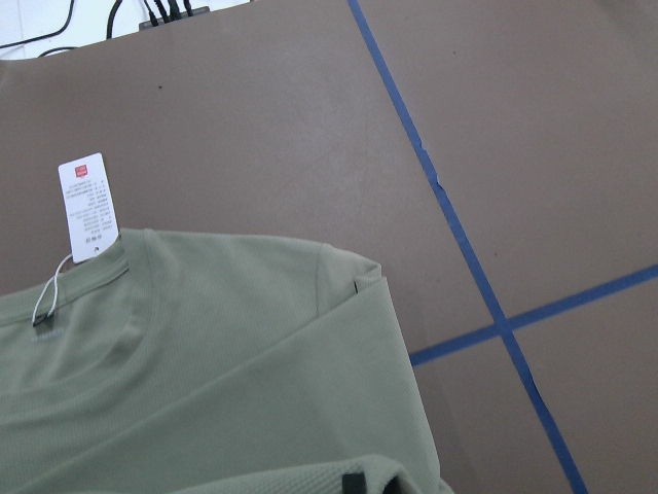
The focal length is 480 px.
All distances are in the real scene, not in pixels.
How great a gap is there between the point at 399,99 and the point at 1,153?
1.190ft

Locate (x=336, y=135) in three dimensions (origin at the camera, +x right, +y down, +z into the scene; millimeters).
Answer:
(6, -100, 432)

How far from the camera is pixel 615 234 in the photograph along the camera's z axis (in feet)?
1.307

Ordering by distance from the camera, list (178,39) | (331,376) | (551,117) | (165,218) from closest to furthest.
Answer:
(331,376) < (165,218) < (551,117) < (178,39)

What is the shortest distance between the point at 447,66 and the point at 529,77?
80 millimetres

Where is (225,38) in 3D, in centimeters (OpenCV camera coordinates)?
(-10.4, -20.6, 47.4)

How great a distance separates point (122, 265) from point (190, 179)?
9.1cm

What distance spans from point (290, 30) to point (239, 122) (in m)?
0.120

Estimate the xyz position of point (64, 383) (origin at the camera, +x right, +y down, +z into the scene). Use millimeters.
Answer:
(-195, 101, 347)

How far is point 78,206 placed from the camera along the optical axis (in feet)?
1.319

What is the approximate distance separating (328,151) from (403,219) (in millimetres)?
92

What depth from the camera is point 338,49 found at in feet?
1.542

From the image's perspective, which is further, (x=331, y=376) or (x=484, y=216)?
(x=484, y=216)

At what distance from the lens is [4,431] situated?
333 mm

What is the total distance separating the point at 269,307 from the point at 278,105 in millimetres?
194

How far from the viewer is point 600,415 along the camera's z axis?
343mm

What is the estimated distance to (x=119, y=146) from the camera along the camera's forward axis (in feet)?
1.394

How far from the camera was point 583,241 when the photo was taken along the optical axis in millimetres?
395

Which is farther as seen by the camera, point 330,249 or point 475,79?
point 475,79

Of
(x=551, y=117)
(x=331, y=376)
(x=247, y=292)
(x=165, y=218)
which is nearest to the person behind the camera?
(x=331, y=376)

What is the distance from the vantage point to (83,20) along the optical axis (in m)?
0.623

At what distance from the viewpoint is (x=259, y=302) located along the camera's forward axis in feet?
1.215

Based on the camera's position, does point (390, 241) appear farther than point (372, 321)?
Yes
